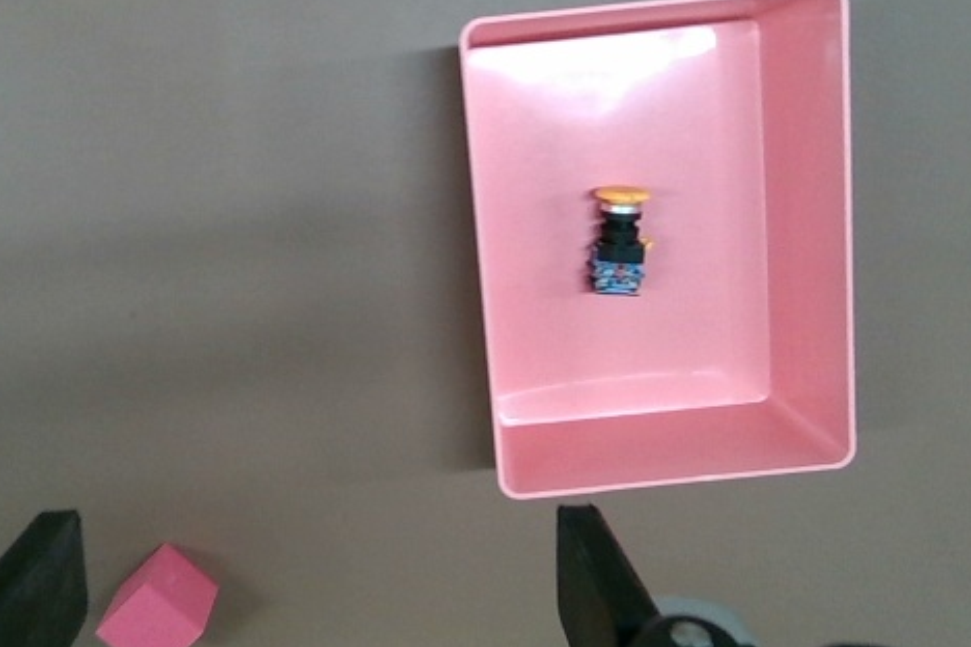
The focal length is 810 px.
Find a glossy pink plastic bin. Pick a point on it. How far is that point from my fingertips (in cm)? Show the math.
Where the fingertips would meet: pixel (321, 519), depth ≈ 16.4 cm
Glossy pink plastic bin: pixel (708, 100), depth ≈ 59.9 cm
Ahead = object depth − fingertip depth = 59.9 − 16.4 = 43.5 cm
Right of the fingertips ≈ 26.1 cm
Down from the fingertips ≈ -15.5 cm
Straight-line distance = √(ahead² + right² + down²) = √(43.5² + 26.1² + (-15.5)²) = 53.0 cm
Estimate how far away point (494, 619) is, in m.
0.670
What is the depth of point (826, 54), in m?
0.517
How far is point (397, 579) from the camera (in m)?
0.665
